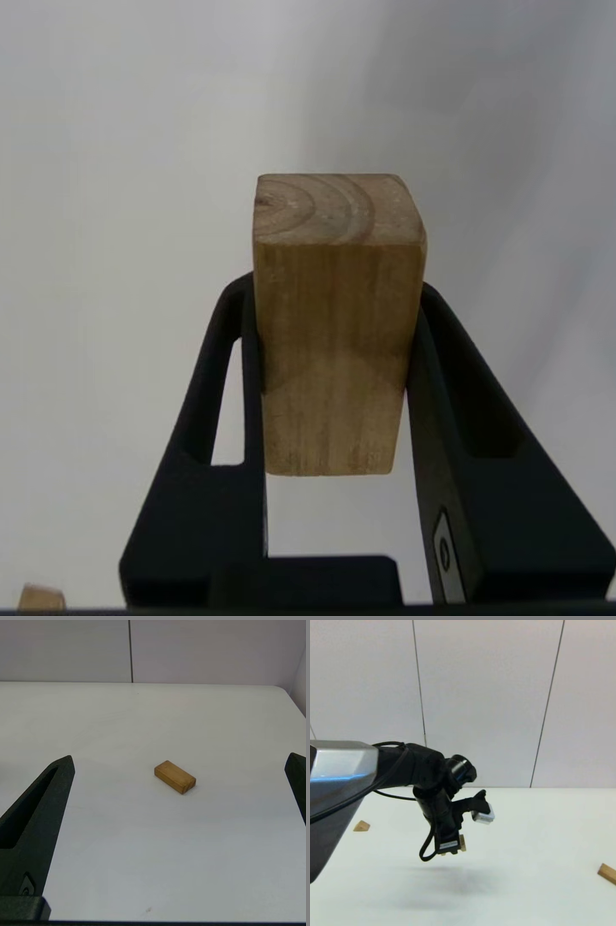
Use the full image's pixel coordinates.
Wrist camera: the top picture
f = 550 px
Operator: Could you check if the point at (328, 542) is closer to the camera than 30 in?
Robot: yes
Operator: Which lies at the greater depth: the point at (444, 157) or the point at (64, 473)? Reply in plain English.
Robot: I think the point at (64, 473).
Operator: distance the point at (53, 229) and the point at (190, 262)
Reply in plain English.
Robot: Close to 2.3 in.
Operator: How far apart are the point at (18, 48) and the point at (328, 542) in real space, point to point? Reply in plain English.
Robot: My estimate is 10.1 in.
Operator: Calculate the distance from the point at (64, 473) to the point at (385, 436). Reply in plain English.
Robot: Just about 8.8 in.
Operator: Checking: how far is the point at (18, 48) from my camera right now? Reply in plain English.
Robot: 7.4 in from the camera.
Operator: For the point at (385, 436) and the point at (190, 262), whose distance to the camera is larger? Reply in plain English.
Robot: Looks like the point at (190, 262).
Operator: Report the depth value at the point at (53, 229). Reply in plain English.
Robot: Its depth is about 8.6 in.
